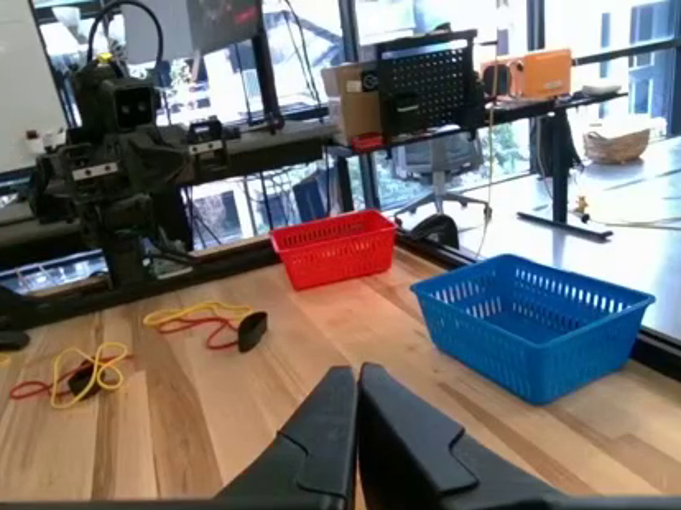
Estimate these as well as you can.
**Question:** How far left or right should I steer the arm to line up with the blue basket at (x=532, y=321)? In inches, please.
**Answer:** Right: 7.4 inches

**Question:** if the hand moves 8 inches straight ahead, does it still fall short of the blue basket at (x=532, y=321)
**Answer:** Yes

